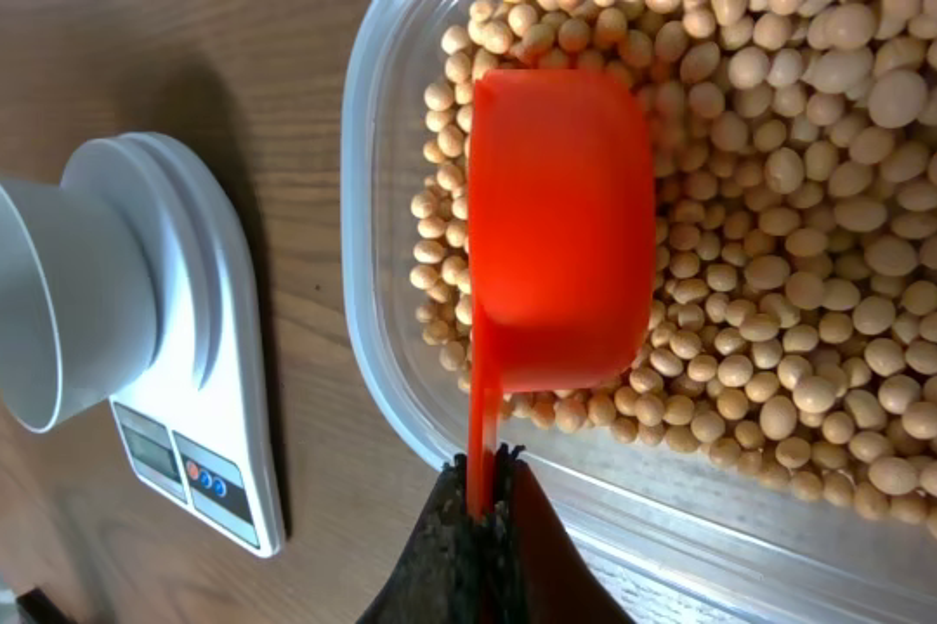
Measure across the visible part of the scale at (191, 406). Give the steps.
Physical size ~ 22.2 cm
Edges: (136, 134), (226, 537)
Size in pixels = sqrt((226 - 136)**2 + (537 - 134)**2) = 413 px
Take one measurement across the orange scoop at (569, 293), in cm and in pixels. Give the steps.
Physical size ~ 2.9 cm
Edges: (473, 293), (649, 294)
Size in pixels = sqrt((649 - 473)**2 + (294 - 293)**2) = 176 px
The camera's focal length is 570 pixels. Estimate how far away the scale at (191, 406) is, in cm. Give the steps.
Distance = focal length * physical size / size in pixels = 570 * 22.2 / 413 = 30.6 cm
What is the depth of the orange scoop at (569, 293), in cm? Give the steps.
Distance = focal length * physical size / size in pixels = 570 * 2.9 / 176 = 9.4 cm
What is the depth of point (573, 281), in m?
0.088
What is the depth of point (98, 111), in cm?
34.3
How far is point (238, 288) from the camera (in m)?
0.259
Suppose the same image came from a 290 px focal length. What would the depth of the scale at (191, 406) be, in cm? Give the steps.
Distance = focal length * physical size / size in pixels = 290 * 22.2 / 413 = 15.6 cm
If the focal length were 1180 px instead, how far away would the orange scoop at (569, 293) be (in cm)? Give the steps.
Distance = focal length * physical size / size in pixels = 1180 * 2.9 / 176 = 19.4 cm
